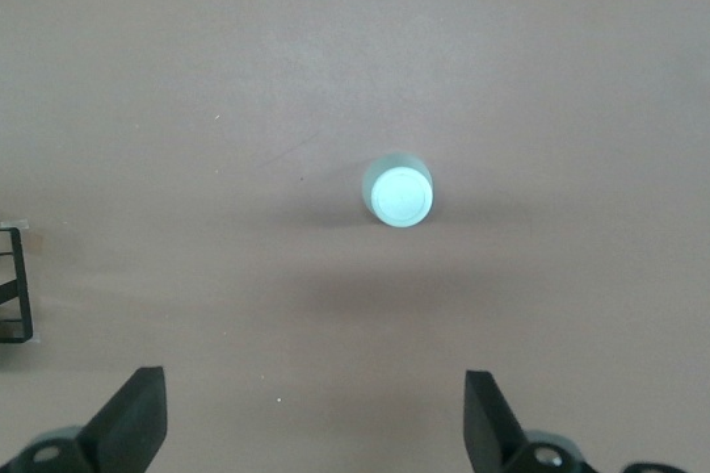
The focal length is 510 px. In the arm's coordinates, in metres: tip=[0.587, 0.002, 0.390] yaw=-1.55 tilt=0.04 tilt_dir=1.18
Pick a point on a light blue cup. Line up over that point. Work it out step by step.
Light blue cup: at (398, 179)
Spot straight below the gripper: (352, 216)
Gap right in the picture ≈ 0.045 m
Gap up in the picture ≈ 0.045 m
Picture right, in the arm's axes = (cos(yaw), sin(yaw)) = (cos(-1.55), sin(-1.55)) = (0.021, -1.000)
Picture up, in the arm's axes = (-sin(yaw), cos(yaw)) = (1.000, 0.021)
Move = gap right × picture right + gap up × picture up = 0.045 × (0.021, -1.000) + 0.045 × (1.000, 0.021) = (0.046, -0.044) m
Target = tip + move = (0.587, 0.002) + (0.046, -0.044) = (0.633, -0.042) m
Length of the move = √(0.046² + (-0.044)²) = 0.064 m
Lined up to begin with (within 0.02 m)? 0.064 ≥ 0.02, so no
